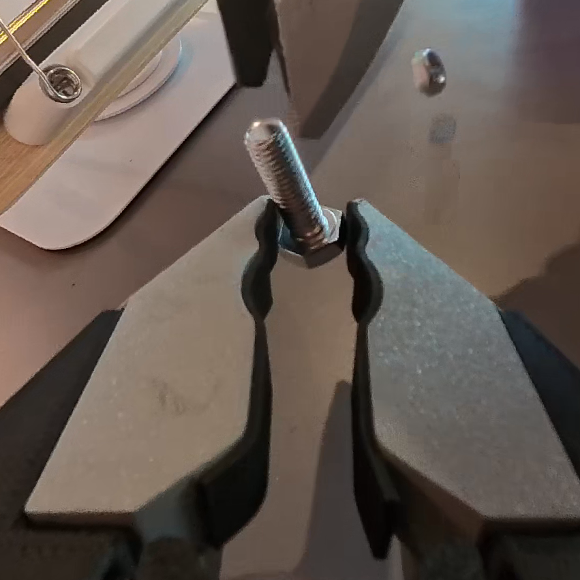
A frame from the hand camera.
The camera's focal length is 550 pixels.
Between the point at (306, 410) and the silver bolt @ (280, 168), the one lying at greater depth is the point at (306, 410).
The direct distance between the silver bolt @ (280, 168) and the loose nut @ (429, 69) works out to 16.9 centimeters.
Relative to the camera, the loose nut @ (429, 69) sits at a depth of 25.3 centimeters.
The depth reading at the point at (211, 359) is 8.7 centimeters.
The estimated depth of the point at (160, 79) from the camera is 30.8 centimeters.
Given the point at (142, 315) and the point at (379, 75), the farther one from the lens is the point at (379, 75).
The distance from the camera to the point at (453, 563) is 6.0 centimeters.
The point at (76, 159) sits 30.0 centimeters from the camera.
